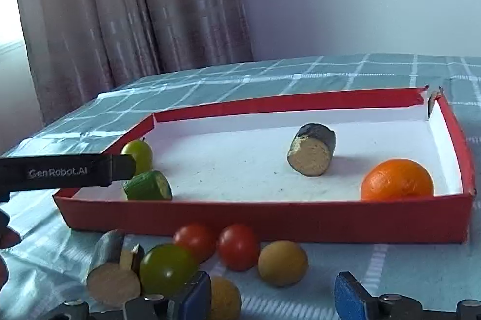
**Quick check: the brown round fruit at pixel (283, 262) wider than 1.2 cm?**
Yes.

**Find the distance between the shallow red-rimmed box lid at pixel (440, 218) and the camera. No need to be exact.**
19 cm.

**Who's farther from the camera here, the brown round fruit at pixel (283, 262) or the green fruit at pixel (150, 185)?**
The green fruit.

